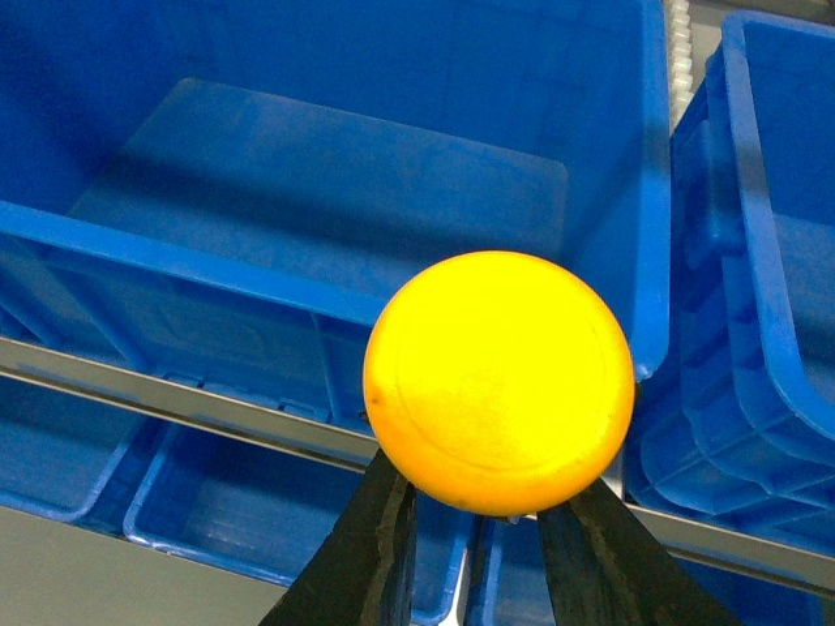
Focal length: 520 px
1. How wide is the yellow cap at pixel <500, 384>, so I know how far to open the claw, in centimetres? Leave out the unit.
4
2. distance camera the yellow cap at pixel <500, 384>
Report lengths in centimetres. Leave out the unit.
7
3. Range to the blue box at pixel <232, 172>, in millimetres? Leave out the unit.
461
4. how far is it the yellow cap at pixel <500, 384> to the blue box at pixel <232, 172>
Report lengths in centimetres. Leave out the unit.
46
